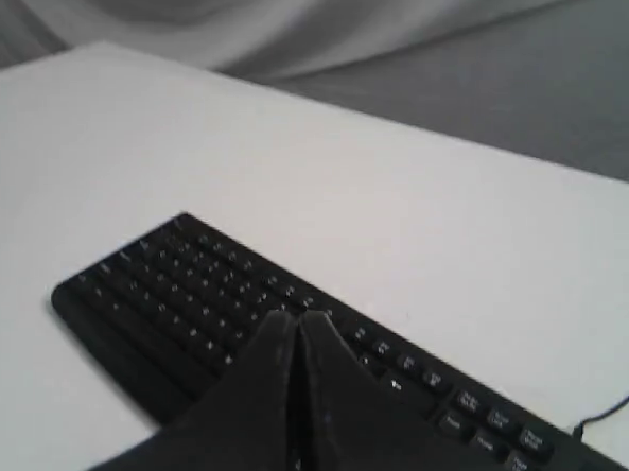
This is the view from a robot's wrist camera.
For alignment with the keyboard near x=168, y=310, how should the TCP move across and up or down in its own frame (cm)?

Left by 8.7 cm and down by 11.5 cm.

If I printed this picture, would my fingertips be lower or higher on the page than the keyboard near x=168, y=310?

Lower.

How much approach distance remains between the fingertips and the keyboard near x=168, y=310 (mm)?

About 239 mm.

